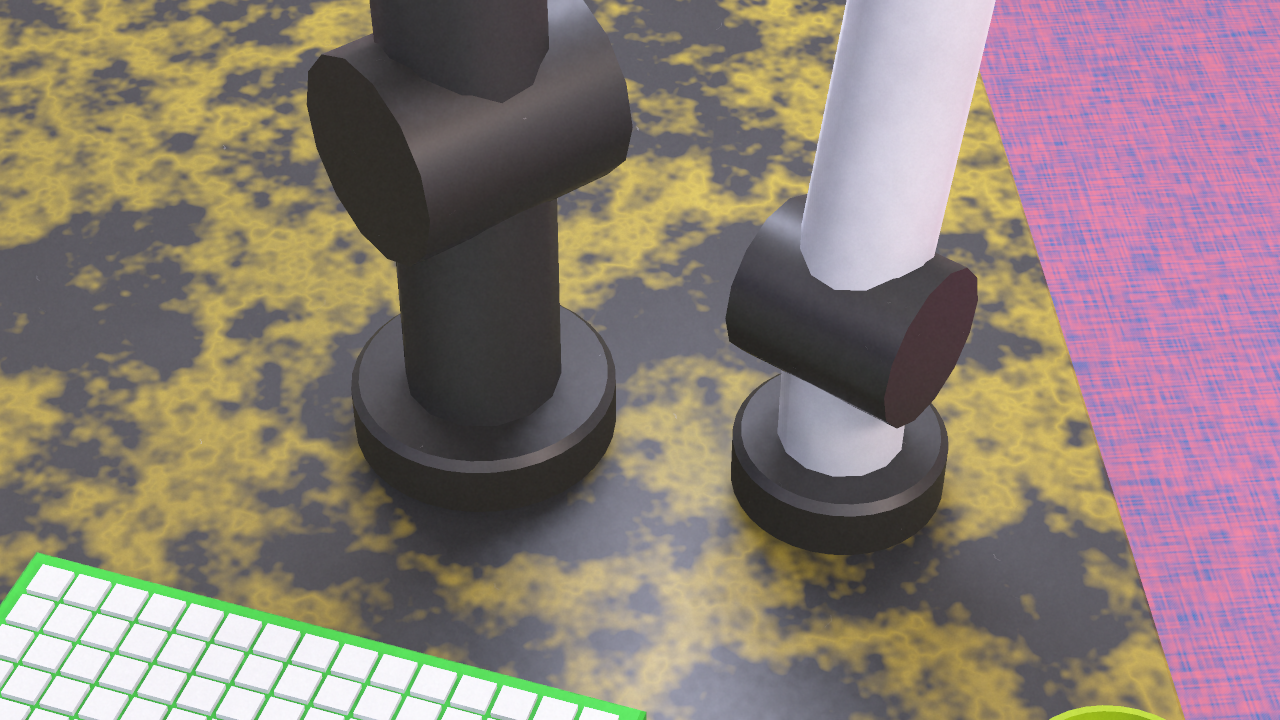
Input: Calculate the distance from the surface at (565, 245) to the surface at (865, 445). Give it in millimeters.
Output: ~260 millimeters
Input: Checking: how far is the surface at (493, 26) from my camera right now in millimeters?
Output: ~961 millimeters
Input: Find the depth of the surface at (1079, 446). Give it in millimeters.
Output: ~1155 millimeters
Input: Tell me the distance between the camera and the surface at (438, 335). Give it in millimeters.
Output: ~1079 millimeters
Input: Estimate the camera's range to the surface at (223, 613). Give it in millimeters.
Output: ~1052 millimeters
Input: Which one is closer up, the surface at (565, 245) or the surface at (865, 445)?
Output: The surface at (865, 445)
